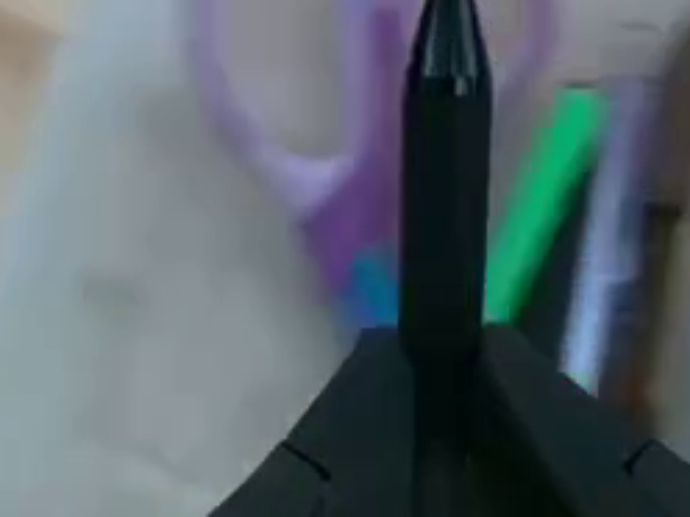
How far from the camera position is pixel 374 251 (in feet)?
0.609

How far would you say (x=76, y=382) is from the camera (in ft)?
0.665

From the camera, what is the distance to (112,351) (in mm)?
202

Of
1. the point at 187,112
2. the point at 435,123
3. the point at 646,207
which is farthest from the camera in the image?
the point at 187,112

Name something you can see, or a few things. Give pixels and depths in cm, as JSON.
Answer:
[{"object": "green marker", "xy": [546, 204], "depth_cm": 18.4}, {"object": "thin dark pen", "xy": [443, 170], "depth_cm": 9.9}]

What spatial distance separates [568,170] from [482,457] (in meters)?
0.108

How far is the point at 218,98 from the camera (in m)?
0.205

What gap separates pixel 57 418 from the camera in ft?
0.664

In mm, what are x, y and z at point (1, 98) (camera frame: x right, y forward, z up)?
(-80, 211, 37)

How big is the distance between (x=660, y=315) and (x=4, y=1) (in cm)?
16.5

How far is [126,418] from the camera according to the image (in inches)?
7.89

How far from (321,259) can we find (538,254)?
4.4 centimetres

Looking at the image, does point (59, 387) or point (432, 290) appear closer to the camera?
point (432, 290)

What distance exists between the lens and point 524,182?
18.9 cm

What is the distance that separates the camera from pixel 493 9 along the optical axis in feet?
0.651

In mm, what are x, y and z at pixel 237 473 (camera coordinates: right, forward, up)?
(-23, 196, -46)

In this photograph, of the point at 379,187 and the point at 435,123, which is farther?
the point at 379,187

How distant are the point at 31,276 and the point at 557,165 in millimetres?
118
